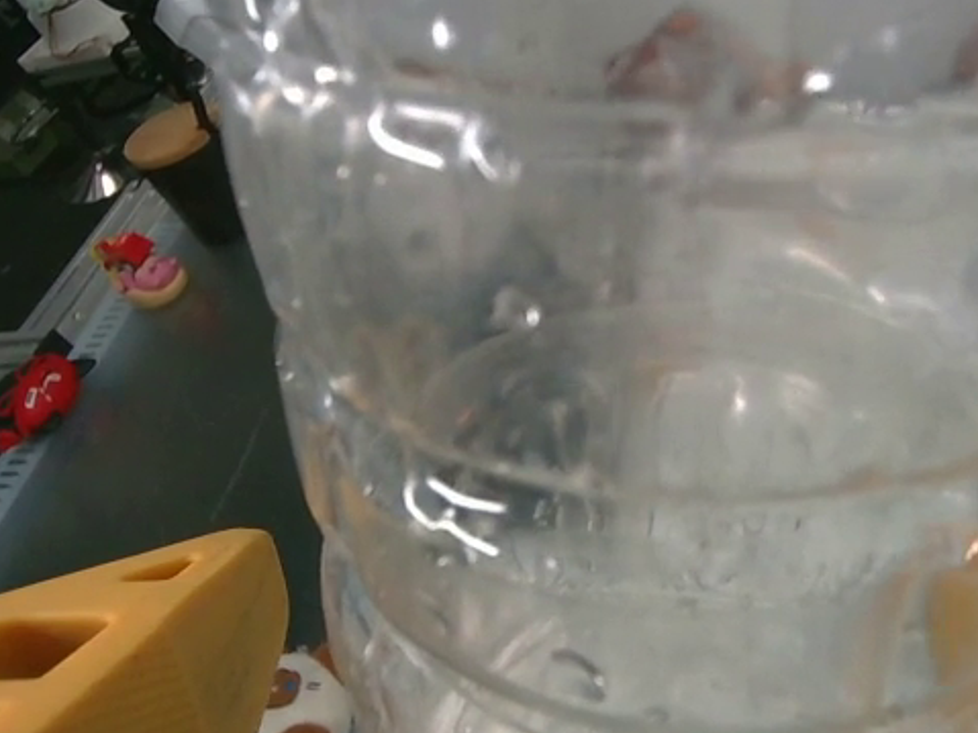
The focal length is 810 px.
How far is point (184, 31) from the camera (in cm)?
37.2
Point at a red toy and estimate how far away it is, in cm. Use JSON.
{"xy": [41, 395], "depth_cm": 65.5}
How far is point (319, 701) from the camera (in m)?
0.425
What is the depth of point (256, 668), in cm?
8.7
